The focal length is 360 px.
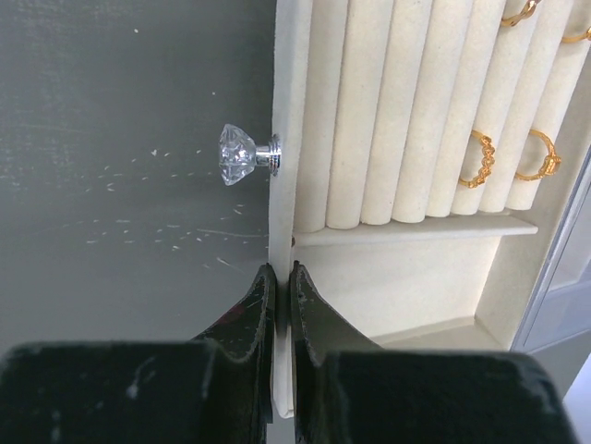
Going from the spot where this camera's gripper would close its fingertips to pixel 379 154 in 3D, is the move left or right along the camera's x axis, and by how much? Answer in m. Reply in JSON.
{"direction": "right", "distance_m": 0.045}

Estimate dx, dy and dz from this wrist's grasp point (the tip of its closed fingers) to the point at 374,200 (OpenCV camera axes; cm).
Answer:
(4.5, -3.3, 4.2)

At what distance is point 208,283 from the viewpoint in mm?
231

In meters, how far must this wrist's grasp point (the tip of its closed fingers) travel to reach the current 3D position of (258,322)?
0.061

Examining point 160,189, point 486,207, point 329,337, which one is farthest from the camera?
point 486,207

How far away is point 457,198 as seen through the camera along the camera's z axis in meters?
0.209

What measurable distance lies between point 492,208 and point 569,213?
0.047m

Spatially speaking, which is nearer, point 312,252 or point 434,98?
point 434,98

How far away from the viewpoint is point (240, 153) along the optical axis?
0.127 metres

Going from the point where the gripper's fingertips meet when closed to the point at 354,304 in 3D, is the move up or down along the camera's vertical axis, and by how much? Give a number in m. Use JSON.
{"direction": "down", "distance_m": 0.030}

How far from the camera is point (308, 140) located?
162 mm

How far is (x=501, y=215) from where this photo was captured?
0.758ft

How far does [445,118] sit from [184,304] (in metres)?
0.187

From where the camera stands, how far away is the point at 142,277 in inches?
8.34

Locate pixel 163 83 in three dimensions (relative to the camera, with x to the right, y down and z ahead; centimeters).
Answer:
(-6.3, -6.7, 17.2)

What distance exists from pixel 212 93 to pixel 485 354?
0.178 meters

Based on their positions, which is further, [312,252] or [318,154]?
[312,252]

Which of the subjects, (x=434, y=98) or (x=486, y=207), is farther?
(x=486, y=207)

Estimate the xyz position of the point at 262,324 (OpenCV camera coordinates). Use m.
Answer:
(-0.008, 0.024, 0.088)

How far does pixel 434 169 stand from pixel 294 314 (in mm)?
133

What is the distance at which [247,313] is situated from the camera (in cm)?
9.4

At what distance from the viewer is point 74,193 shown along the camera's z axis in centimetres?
17.8

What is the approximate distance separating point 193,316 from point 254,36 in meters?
0.171

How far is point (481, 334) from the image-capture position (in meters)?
0.255

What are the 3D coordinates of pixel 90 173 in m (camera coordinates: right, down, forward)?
(-0.101, -0.025, 0.177)

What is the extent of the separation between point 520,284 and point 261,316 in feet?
0.712

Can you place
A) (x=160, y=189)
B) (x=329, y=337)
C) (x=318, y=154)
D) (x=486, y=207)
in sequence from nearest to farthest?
(x=329, y=337) → (x=318, y=154) → (x=160, y=189) → (x=486, y=207)
